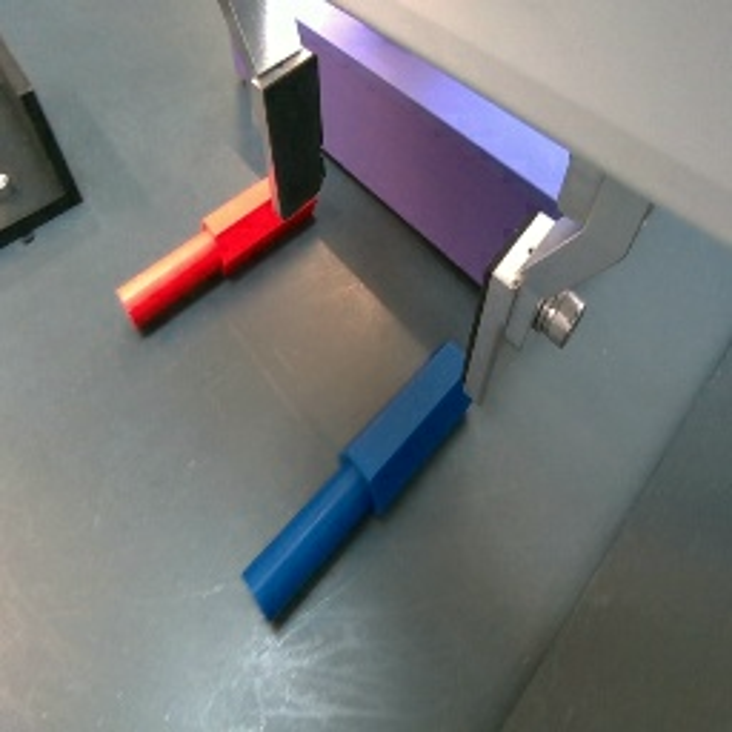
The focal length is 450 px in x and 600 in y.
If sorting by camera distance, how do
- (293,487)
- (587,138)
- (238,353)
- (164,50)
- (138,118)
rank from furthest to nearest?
(164,50), (138,118), (238,353), (293,487), (587,138)

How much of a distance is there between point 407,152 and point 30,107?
7.08 inches

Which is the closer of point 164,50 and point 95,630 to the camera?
point 95,630

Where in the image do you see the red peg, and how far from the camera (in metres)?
[207, 253], 0.206 metres

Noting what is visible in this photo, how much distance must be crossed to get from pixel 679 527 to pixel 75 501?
8.26 inches

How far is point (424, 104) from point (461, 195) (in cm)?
3.3

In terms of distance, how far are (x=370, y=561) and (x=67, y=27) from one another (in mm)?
384

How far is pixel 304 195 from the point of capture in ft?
0.587

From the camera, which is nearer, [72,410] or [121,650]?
[121,650]

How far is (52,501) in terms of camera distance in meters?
0.167

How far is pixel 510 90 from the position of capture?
68 mm

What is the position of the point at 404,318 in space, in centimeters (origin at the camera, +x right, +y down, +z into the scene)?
(2.2, -1.6, 20.7)

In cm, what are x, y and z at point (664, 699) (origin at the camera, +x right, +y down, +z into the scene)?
(7.5, 6.1, 10.9)

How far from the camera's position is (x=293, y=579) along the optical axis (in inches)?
5.53

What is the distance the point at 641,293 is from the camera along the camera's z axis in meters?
0.214

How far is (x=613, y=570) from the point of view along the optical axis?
0.142m

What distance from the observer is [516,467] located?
17.3 centimetres

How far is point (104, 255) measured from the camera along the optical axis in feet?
0.744
